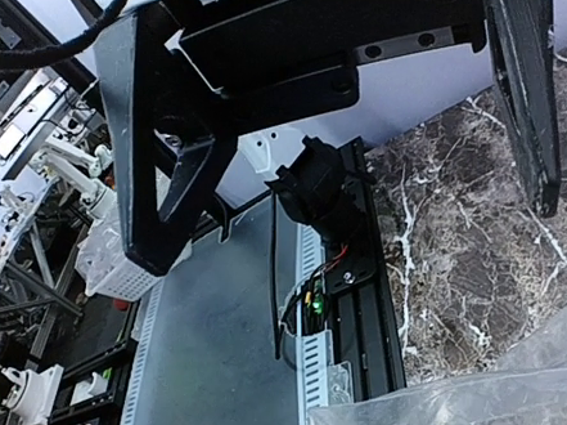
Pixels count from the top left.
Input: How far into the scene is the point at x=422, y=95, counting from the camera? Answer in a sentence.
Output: The distance from the camera to the point at x=422, y=95 is 0.674 m.
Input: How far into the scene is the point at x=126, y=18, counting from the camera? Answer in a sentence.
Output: The distance from the camera to the point at x=126, y=18 is 0.128 m.
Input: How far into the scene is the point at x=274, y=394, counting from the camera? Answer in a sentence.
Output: The distance from the camera to the point at x=274, y=394 is 0.487 m.
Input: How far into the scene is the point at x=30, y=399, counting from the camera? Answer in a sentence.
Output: The distance from the camera to the point at x=30, y=399 is 0.790 m.
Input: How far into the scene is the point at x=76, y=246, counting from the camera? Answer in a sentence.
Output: The distance from the camera to the point at x=76, y=246 is 3.624 m.
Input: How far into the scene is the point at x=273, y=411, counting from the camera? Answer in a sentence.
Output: The distance from the camera to the point at x=273, y=411 is 0.471 m.
